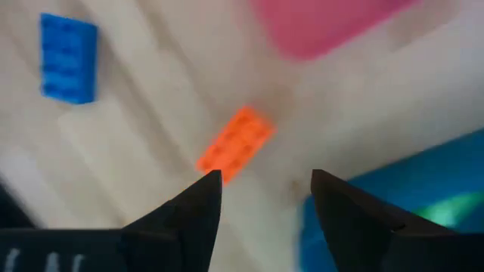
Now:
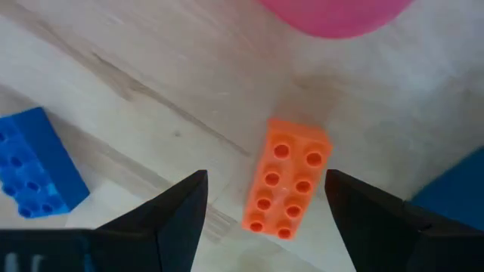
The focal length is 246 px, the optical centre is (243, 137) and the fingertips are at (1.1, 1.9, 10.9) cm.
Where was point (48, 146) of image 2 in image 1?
[88, 53]
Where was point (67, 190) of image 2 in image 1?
[83, 90]
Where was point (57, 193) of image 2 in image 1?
[76, 88]
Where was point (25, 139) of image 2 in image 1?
[78, 42]
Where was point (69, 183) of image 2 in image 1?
[87, 86]
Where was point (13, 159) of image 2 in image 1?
[62, 49]
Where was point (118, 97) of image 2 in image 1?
[152, 46]
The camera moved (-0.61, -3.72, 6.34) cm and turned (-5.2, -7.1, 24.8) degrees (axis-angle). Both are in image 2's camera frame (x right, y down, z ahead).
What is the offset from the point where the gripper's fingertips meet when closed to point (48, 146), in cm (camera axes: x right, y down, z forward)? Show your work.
Same point in image 1: (88, 53)
Lens distortion: small
Without the rotation = (88, 53) rotated by (5.2, 7.1, -24.8) degrees = (100, 99)
Shift in x = 100 - 48 = 52 px
Pixels from centre = 100 - 243 = -143 px
Depth = (focal length * move right - pixels from centre * move ahead) / shift = (246 * (-0.61) - (-143) * 6.34) / 52 = (-150.06 - (-906.62)) / 52 = 756.56 / 52 = 14.5 cm
Right of the camera = (x - centre x) * depth / focal length = (48 - 243) * 14.5 / 246 = -11.5 cm
Down from the camera = (y - centre y) * depth / focal length = (146 - 137) * 14.5 / 246 = 0.5 cm
Offset = (right, down, depth) - fingertips = (-11.5, 0.5, 14.5) - (1.1, 1.9, 10.9) = (-12.6, -1.4, 3.6) cm
Between the fingers? no
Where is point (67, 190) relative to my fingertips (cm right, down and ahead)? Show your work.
Same point in image 1: (83, 90)
Lens distortion: small
Without the rotation = (83, 90) rotated by (5.2, 7.1, -24.8) degrees = (112, 133)
Shift in y = 133 - 190 = -57 px
Pixels from centre = 133 - 137 = -4 px
Depth = (focal length * move down - pixels from centre * move ahead) / shift = (246 * (-3.72) - (-4) * 6.34) / (-57) = (-915.12 - (-25.36)) / (-57) = -889.76 / (-57) = 15.6 cm
Right of the camera = (x - centre x) * depth / focal length = (67 - 243) * 15.6 / 246 = -11.2 cm
Down from the camera = (y - centre y) * depth / focal length = (190 - 137) * 15.6 / 246 = 3.4 cm
Offset = (right, down, depth) - fingertips = (-11.2, 3.4, 15.6) - (1.1, 1.9, 10.9) = (-12.3, 1.5, 4.7) cm
Between the fingers? no
